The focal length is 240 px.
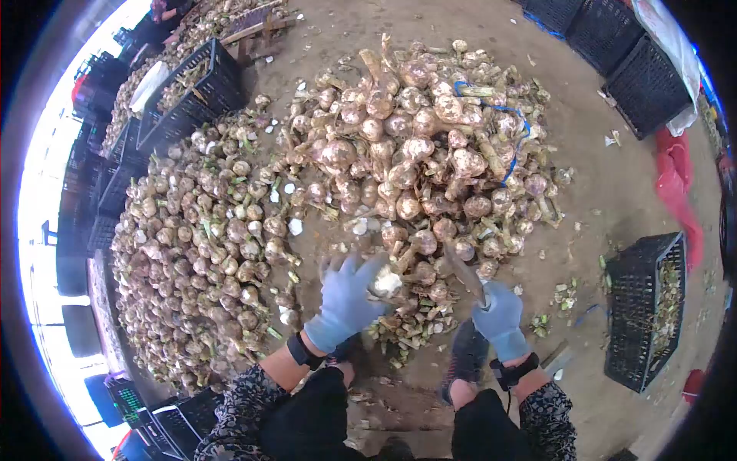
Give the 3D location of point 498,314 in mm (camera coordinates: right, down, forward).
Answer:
(187, 139, 323)

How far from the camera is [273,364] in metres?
0.284

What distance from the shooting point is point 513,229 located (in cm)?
55.4

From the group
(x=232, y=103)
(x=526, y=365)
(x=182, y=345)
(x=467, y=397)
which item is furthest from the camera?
(x=232, y=103)

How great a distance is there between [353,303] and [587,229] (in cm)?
72.0

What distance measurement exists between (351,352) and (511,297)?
1.348ft

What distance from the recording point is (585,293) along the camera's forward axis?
505mm

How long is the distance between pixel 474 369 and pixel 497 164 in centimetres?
43.3

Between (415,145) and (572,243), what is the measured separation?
1.827 feet

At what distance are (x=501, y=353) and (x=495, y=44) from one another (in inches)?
39.34

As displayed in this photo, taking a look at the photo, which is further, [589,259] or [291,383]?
[589,259]

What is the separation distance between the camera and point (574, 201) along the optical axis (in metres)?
0.542

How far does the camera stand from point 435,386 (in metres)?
0.517

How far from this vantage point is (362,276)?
0.330 m

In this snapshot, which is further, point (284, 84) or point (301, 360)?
point (284, 84)

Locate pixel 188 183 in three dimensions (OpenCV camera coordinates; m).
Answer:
(-0.589, -0.133, 0.543)

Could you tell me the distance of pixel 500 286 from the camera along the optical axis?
340 mm

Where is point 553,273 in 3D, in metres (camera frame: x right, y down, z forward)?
(0.484, 0.129, 0.521)

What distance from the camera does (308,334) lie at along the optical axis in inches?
12.02

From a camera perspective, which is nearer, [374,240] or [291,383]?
[291,383]

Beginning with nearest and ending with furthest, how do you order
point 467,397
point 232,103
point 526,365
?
point 526,365
point 467,397
point 232,103

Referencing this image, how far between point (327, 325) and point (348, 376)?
0.260 m

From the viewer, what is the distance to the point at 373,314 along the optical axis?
32.7cm
